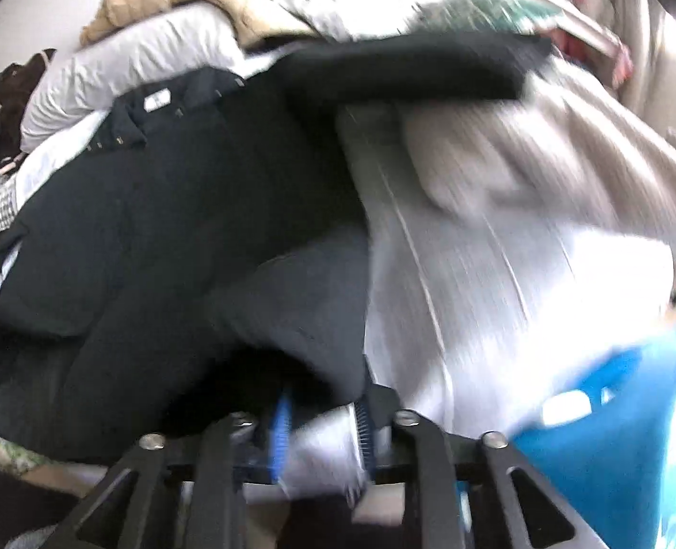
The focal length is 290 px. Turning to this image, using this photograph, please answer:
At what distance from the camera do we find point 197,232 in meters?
0.285

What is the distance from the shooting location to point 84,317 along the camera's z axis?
230mm

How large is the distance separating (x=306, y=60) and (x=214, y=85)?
0.987 ft

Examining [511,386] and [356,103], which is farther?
[356,103]

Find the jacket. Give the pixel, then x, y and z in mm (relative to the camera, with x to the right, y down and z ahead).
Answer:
(141,240), at (-225, -42, 284)

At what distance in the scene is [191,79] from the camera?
0.455 meters

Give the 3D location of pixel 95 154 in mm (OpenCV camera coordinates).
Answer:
(-508, -264, 426)

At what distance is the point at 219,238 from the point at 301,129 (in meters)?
0.191

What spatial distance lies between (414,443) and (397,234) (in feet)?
0.661

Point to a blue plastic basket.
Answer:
(618, 421)

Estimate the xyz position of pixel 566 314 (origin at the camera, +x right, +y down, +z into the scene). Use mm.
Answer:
(189, 30, 187)

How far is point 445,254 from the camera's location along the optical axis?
230mm

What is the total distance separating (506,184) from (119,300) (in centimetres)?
36.5

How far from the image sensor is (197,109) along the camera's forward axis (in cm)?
43.4

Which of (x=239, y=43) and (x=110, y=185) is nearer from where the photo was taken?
(x=110, y=185)

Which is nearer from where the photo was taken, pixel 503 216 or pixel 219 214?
pixel 503 216

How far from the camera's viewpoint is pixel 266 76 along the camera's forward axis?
0.442 metres

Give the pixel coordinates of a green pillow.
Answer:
(480, 9)

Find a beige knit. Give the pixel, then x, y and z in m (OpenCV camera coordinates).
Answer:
(537, 164), at (0.127, -0.071, 0.145)

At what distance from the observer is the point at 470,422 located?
0.579 ft

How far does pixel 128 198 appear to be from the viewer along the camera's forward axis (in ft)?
1.073
